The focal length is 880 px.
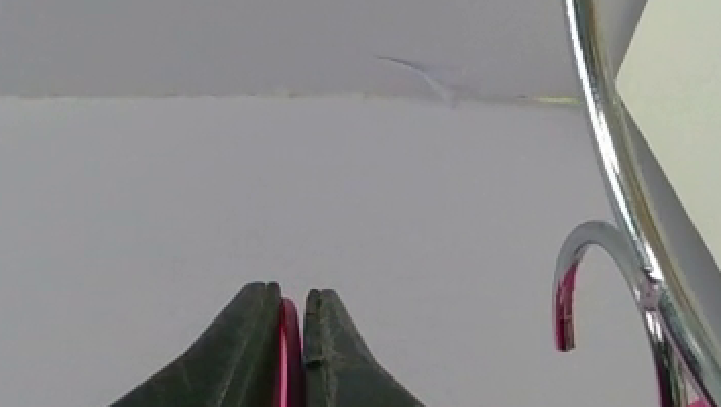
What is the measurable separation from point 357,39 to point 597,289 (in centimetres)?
22.8

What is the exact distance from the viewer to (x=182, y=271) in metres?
0.496

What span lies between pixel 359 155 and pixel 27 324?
238 mm

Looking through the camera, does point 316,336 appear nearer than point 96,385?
Yes

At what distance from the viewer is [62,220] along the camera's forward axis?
511mm

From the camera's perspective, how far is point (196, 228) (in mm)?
522

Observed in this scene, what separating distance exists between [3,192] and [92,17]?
12.6 cm

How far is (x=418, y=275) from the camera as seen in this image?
51.7 cm

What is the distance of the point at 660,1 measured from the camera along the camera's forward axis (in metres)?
0.591

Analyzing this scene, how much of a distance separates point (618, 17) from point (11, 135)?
41.7 centimetres

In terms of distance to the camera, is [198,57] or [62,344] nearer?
[62,344]

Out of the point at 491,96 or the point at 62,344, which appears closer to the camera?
the point at 62,344

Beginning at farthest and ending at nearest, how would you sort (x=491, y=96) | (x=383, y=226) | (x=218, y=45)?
(x=491, y=96) > (x=218, y=45) > (x=383, y=226)

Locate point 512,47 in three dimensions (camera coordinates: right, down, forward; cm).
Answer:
(10.6, -10.9, 62.3)

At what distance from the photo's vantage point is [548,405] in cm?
46.1

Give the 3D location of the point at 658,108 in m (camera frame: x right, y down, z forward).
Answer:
(0.198, -0.063, 0.595)

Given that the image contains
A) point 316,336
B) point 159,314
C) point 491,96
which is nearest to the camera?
point 316,336

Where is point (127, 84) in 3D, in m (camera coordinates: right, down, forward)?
(-0.159, -0.081, 0.595)

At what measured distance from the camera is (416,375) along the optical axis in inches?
18.29

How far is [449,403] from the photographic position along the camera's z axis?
1.491ft

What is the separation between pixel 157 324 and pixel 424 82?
272mm

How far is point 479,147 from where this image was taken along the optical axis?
2.003 ft

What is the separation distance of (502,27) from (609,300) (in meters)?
0.205
